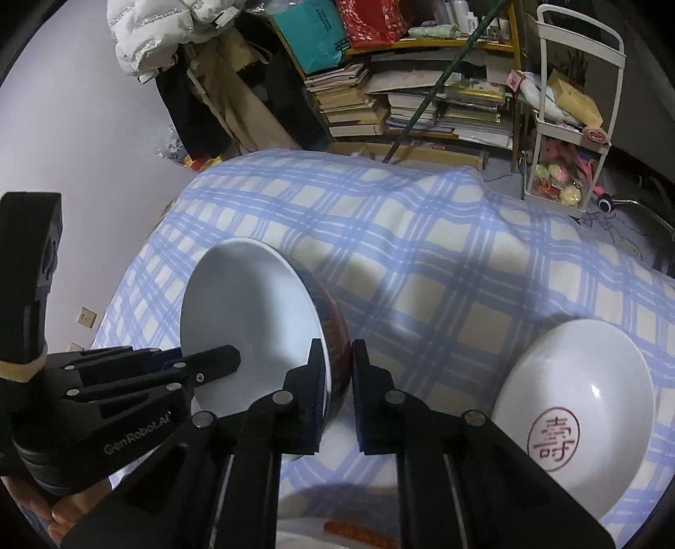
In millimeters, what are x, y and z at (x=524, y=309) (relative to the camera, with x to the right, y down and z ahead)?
(119, 19, 134)

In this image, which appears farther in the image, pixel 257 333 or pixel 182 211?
pixel 182 211

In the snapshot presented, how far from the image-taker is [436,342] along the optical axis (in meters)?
0.15

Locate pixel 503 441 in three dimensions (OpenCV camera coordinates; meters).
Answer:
(0.047, 0.046, 0.052)

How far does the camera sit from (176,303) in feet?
0.84

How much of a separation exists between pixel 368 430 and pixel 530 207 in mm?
240

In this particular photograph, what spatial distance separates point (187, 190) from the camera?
42.4 centimetres

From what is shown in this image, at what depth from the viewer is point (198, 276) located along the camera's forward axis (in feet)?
0.45

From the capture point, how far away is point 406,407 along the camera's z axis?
0.07m

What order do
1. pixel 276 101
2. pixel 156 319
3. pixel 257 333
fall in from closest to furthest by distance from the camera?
pixel 257 333 → pixel 156 319 → pixel 276 101

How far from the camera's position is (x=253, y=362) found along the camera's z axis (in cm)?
16.0

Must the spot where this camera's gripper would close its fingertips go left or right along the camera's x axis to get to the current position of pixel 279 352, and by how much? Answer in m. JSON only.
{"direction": "left", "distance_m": 0.037}

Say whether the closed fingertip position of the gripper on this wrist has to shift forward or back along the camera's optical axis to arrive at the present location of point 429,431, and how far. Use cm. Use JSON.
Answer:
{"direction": "back", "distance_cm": 6.7}

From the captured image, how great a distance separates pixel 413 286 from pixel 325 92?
0.82m

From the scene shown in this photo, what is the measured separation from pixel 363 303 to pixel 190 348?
12.1 cm

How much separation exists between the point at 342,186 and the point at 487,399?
222 millimetres

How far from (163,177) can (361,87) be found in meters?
0.92

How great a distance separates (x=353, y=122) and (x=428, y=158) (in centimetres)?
28.9

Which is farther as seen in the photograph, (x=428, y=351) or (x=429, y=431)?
(x=428, y=351)

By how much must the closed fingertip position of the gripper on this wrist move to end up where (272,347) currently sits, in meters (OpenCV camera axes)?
(-0.043, 0.006, 0.030)

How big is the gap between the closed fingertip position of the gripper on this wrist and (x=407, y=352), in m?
0.05

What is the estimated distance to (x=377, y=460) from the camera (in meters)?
0.13

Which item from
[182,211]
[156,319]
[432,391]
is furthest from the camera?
[182,211]

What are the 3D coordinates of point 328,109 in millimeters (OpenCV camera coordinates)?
(-31, -594, 766)

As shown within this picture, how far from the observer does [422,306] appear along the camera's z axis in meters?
0.16

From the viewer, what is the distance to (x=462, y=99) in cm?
54.7

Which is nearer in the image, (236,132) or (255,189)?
(255,189)
